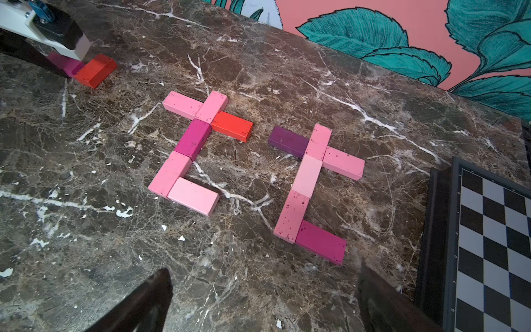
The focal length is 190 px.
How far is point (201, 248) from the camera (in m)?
0.24
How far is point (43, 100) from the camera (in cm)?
30.6
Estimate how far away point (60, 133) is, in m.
0.28
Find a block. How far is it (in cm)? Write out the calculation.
Pixel: (192, 195)
Edge pixels: (173, 186), (215, 206)
Apparent size = √((215 − 173)² + (206 − 186)²) = 47 px
Actual size ≈ 6.3 cm
Distance from the camera = focal length × actual size ÷ apparent size = 190 × 6.3 ÷ 47 = 25.5 cm
